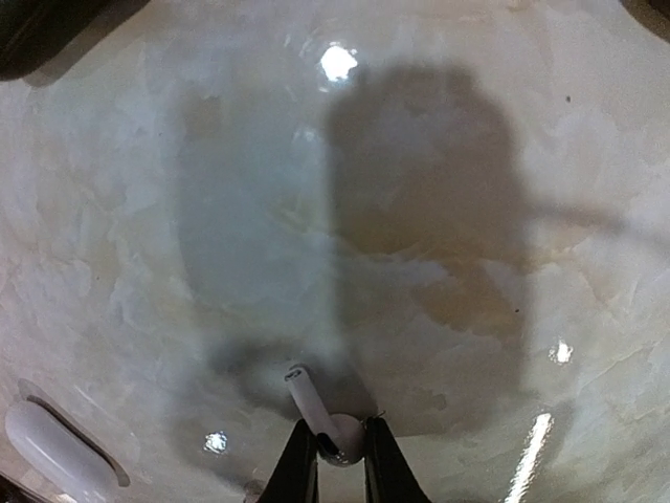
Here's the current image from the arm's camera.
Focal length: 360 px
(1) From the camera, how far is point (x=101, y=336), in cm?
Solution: Around 9.6 centimetres.
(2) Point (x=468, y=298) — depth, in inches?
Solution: Around 3.0 inches.
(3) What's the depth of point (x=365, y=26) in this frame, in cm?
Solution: I'd estimate 6.0 centimetres.
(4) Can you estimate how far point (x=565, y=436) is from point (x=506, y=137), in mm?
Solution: It comes to 98 millimetres.
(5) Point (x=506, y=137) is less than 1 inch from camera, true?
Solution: no
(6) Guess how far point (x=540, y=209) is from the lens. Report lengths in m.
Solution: Roughly 0.068 metres.
